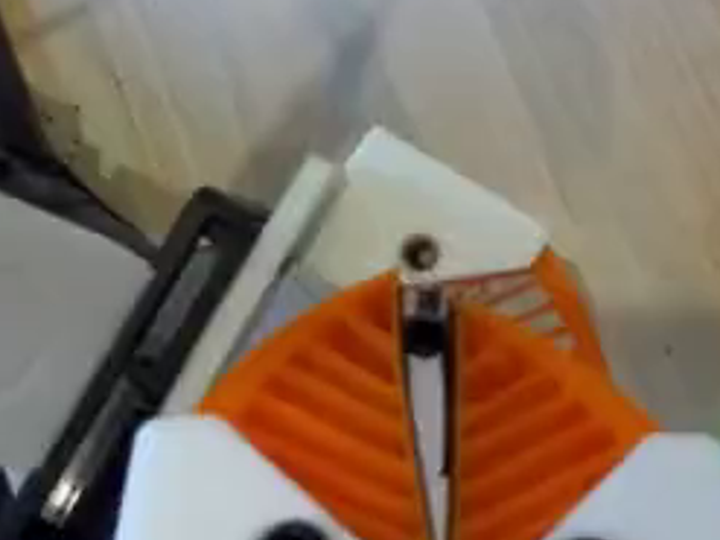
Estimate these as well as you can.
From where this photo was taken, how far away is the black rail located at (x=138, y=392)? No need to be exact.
26 cm.
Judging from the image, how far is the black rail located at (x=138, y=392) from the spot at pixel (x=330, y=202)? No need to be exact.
6 cm.
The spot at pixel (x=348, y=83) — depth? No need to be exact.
45 cm.
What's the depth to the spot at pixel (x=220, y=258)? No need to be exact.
26 cm.
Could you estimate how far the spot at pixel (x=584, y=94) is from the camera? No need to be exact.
43 cm.
